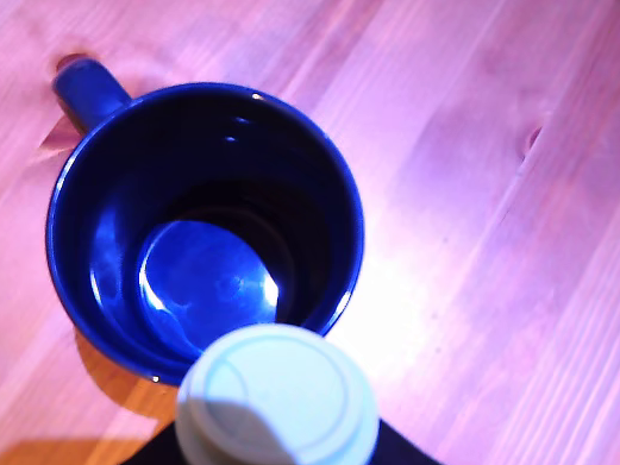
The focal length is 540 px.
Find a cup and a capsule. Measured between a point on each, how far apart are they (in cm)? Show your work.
Cup: pixel (93, 251), depth: about 16.0 cm
Capsule: pixel (277, 414), depth: about 8.3 cm
Offset in the image plane: about 5.8 cm
Depth offset = 16.0 - 8.3 = 7.7 cm
Straight-line distance = sqrt(offset in the image plane^2 + depth offset^2) = sqrt(5.8^2 + 7.7^2) = 9.6 cm
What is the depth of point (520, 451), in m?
0.225
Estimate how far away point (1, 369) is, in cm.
22.2
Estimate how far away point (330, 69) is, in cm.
25.0
